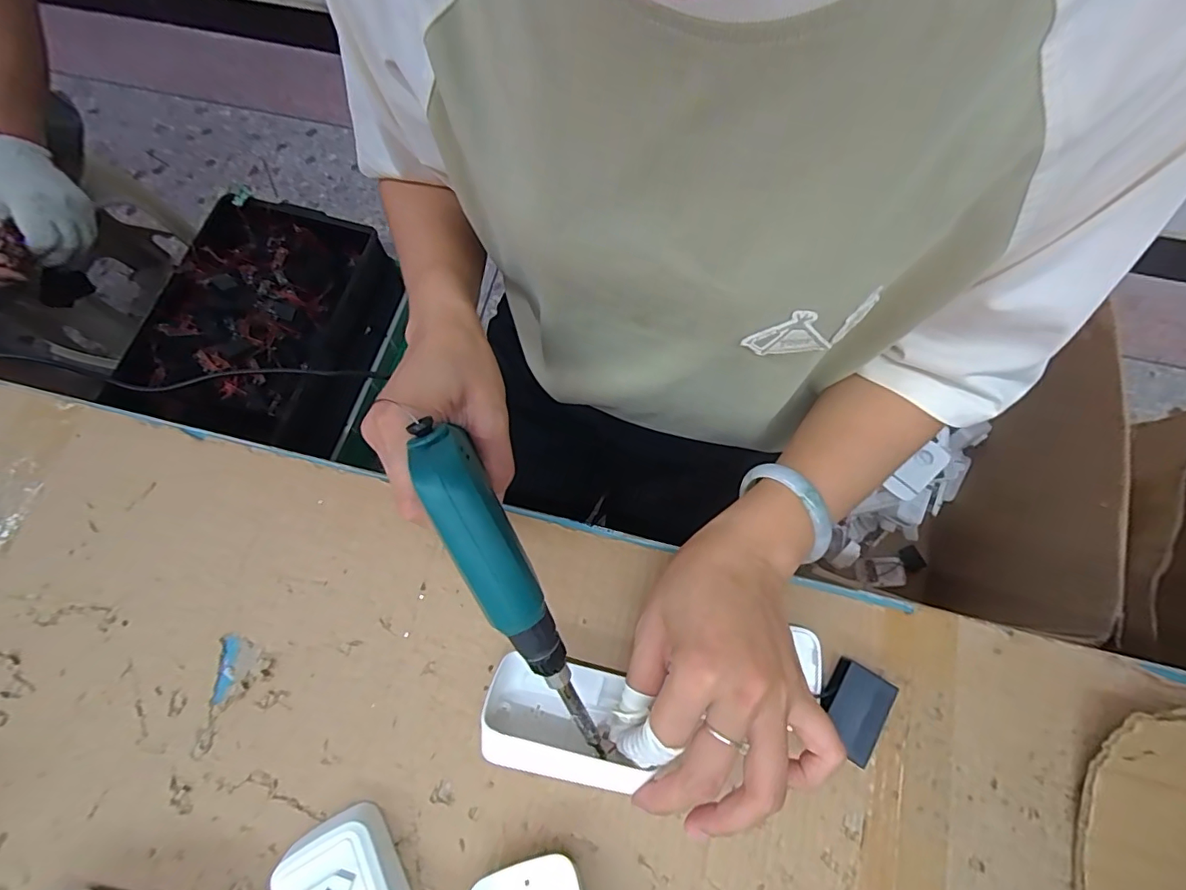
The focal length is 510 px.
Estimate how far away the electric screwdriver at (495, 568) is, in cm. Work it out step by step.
Opposite edges: (437, 424), (598, 757)
Physical size parallel to the image plane ≈ 17.2 cm
Size in the image = sqrt((598 - 437)^2 + (757 - 424)^2) = 370 px
Depth = focal length * physical size / size in the image = 510 * 17.2 / 370 = 23.7 cm
